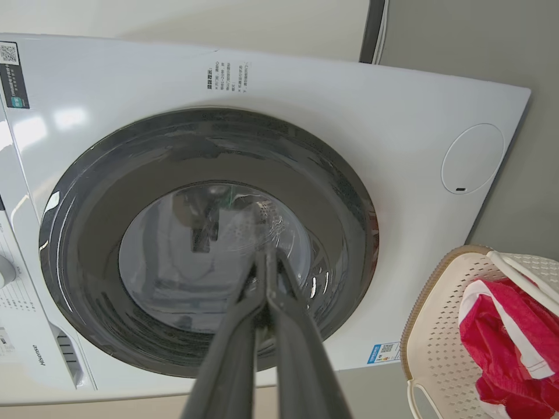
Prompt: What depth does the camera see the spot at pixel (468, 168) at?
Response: 0.451 m.

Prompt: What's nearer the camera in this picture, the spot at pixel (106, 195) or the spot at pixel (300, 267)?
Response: The spot at pixel (106, 195).

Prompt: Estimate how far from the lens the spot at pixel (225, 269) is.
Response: 0.502 m.

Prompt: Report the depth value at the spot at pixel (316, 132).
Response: 0.375 m.

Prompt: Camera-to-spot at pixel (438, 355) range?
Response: 0.514 m.

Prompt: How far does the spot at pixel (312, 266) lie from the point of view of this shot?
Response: 0.467 m.

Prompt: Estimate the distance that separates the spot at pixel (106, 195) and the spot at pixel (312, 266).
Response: 0.315 m.

